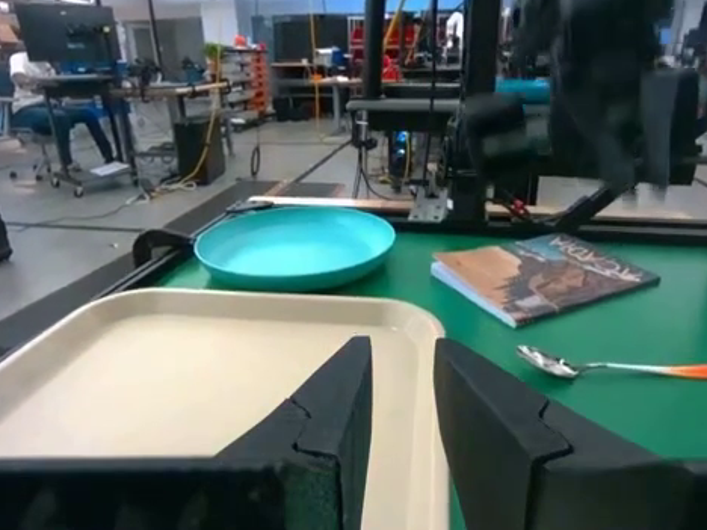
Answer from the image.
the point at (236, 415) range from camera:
40 cm
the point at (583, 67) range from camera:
29 cm
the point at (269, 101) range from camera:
576 cm
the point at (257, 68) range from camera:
560 cm
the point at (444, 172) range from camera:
78 cm
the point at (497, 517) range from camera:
7 cm
